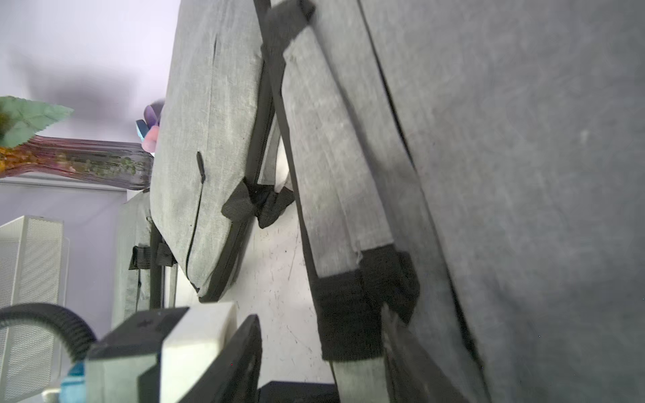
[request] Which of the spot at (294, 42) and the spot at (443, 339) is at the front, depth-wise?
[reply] spot at (443, 339)
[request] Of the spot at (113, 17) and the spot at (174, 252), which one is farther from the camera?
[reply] spot at (113, 17)
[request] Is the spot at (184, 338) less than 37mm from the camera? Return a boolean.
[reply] false
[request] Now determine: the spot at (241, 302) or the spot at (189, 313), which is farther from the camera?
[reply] spot at (241, 302)
